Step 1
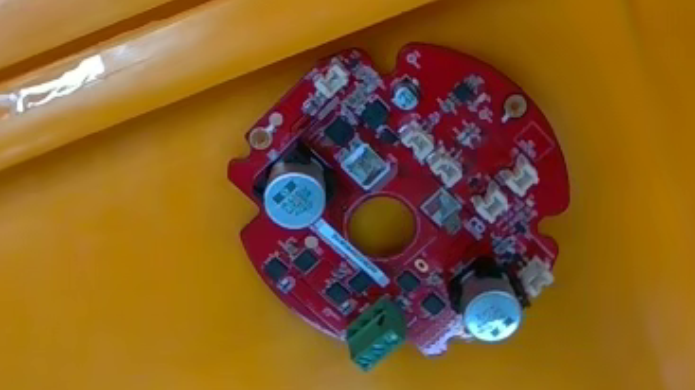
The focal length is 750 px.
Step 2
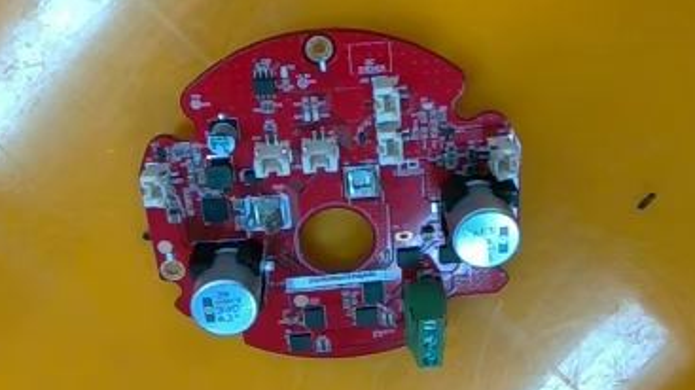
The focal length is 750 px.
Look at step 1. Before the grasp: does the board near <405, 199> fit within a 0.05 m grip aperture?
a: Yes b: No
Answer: b
